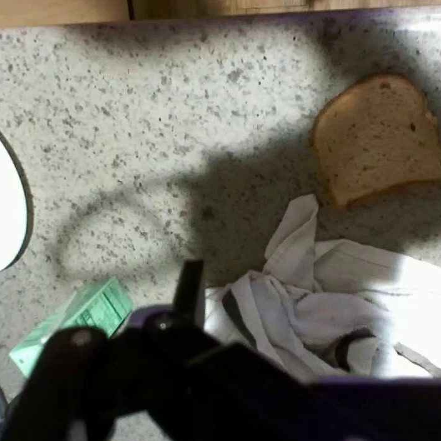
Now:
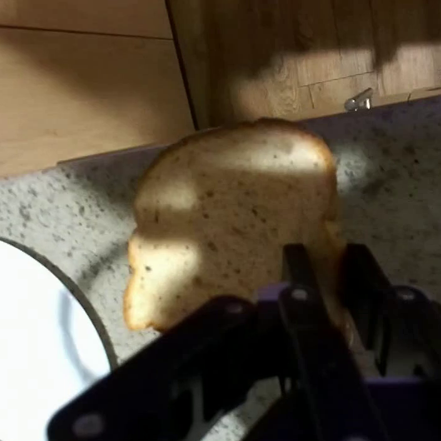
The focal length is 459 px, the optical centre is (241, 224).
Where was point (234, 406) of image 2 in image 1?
on the gripper
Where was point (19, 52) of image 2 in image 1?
out of view
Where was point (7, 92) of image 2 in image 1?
out of view
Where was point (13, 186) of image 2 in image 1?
out of view
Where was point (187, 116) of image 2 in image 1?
[126, 20]
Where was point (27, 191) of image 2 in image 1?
out of view
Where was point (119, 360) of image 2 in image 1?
[34, 201]
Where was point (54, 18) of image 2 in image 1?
out of view
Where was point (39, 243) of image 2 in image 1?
out of view
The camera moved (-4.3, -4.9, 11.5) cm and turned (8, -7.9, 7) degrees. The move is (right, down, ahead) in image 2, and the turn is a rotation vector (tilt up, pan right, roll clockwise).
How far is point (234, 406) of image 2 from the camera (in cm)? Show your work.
Same point in image 1: it moves with the camera, so can't triangulate
Estimated depth ≈ 12.0 cm
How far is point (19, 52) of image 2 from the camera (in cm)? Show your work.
Same point in image 1: out of view, so can't triangulate
Estimated depth ≈ 67.3 cm
